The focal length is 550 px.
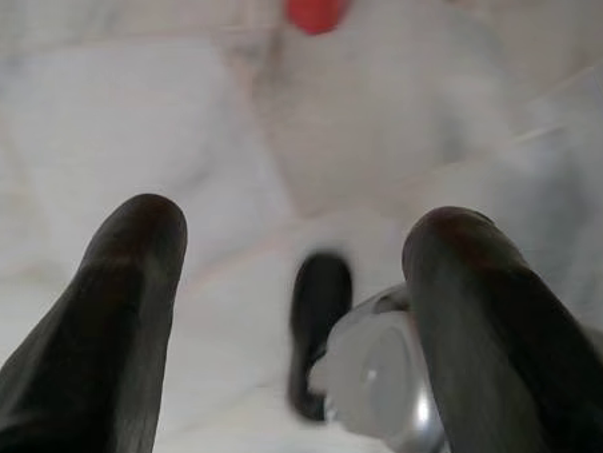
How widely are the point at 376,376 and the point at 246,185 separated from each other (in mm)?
416

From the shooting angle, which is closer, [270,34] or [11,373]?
[11,373]

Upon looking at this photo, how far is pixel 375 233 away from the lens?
66.9cm

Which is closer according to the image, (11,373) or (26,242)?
(11,373)

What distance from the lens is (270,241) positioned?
0.659 m

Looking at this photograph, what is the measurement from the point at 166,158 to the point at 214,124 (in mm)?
72

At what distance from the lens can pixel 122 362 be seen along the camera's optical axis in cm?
6.1

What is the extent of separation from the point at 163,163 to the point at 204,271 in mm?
142

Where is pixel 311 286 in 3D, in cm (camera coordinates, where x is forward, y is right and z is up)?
(64.5, 1.0, -7.1)

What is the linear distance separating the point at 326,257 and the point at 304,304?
0.063 m

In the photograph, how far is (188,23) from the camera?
655mm

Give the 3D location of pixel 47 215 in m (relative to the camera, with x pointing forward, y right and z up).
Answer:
(0.641, -0.313, 0.013)

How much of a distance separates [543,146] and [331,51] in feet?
0.980

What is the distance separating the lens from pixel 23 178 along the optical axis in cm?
64.0

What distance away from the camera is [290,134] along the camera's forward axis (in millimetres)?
663

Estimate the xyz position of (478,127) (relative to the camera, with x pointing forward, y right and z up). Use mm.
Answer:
(691, 219, 123)

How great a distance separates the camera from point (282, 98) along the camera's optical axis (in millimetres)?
663

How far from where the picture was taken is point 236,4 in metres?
0.659

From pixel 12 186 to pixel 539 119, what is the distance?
2.214ft

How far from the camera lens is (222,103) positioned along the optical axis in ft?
2.155

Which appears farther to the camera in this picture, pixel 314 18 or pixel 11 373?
pixel 314 18
